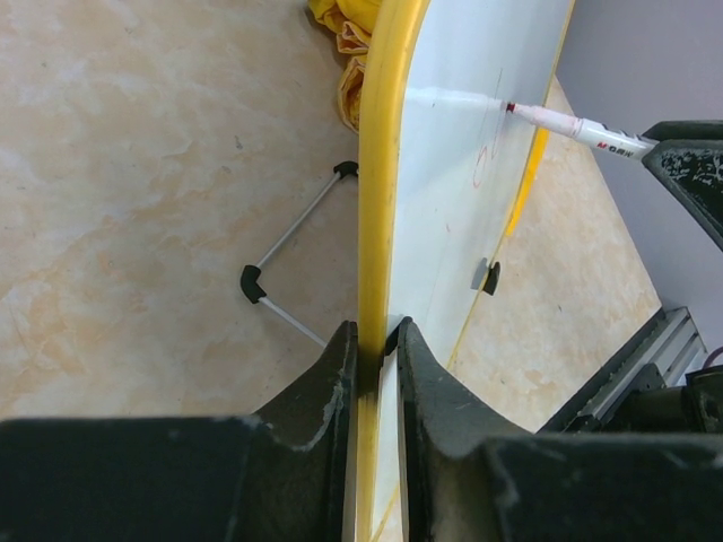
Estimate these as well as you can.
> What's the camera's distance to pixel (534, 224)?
567 millimetres
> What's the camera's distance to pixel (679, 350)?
685 millimetres
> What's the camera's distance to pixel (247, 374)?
301 millimetres
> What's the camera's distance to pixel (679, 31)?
682 millimetres
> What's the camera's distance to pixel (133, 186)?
295 millimetres
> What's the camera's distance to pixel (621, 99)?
756 millimetres
